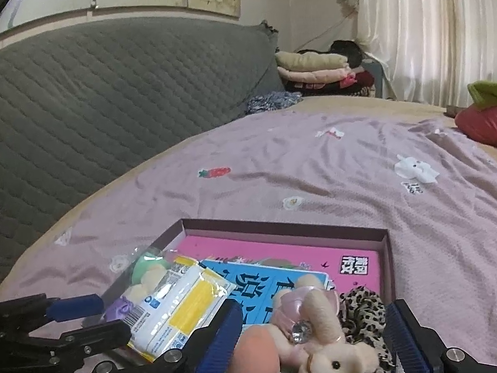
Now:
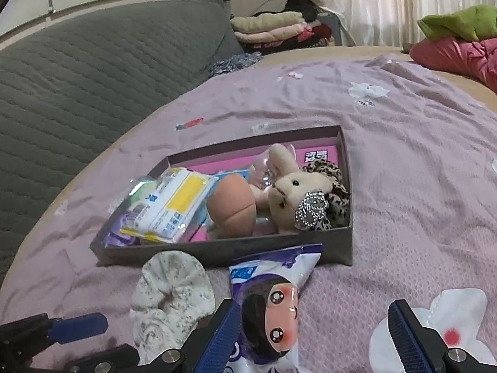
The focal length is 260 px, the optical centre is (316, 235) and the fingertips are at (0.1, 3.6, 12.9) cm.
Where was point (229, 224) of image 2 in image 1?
out of view
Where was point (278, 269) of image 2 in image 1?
out of view
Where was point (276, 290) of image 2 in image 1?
out of view
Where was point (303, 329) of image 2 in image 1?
out of view
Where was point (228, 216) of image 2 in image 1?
out of view
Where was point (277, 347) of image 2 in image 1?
out of view
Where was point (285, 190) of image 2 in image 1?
out of view
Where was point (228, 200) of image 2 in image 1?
[248, 372]
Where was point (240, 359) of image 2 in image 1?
out of view
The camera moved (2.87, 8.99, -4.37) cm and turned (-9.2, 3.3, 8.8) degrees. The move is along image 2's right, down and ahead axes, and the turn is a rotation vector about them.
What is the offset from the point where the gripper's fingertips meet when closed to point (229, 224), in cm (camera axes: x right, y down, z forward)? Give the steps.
Match in image 1: out of view, so can't triangulate
Estimated depth ≈ 19.0 cm
Right of the camera ≈ -6.7 cm
Down from the camera ≈ -0.8 cm
Offset = (right, down, depth) - fingertips = (-6.7, -0.8, 19.0) - (0.1, 3.6, 12.9) = (-6.8, -4.4, 6.1) cm
Between the fingers? no
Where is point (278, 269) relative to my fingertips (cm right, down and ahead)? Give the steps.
Match in image 1: out of view, so can't triangulate
Estimated depth ≈ 17.1 cm
Right of the camera = (x - centre x) · depth / focal length = (278 - 316) · 17.1 / 260 = -2.5 cm
Down from the camera = (y - centre y) · depth / focal length = (269 - 235) · 17.1 / 260 = 2.2 cm
Offset = (right, down, depth) - fingertips = (-2.5, 2.2, 17.1) - (0.1, 3.6, 12.9) = (-2.6, -1.4, 4.2) cm
Between the fingers? no
